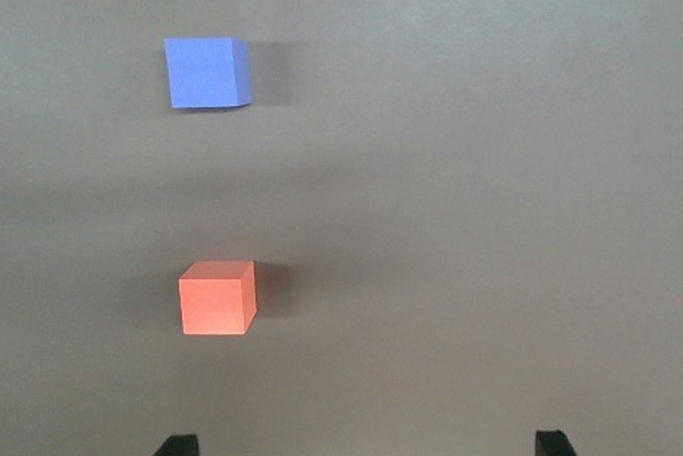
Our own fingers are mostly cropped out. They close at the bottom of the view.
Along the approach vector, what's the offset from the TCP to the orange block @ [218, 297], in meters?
0.402 meters
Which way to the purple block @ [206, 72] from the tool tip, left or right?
left
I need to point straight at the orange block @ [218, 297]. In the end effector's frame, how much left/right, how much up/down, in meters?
left 0.173 meters, down 0.050 meters
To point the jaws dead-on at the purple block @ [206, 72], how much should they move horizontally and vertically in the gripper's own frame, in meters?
left 0.164 meters, up 0.163 meters
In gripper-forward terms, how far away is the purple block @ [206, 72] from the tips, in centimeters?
36.5 centimeters
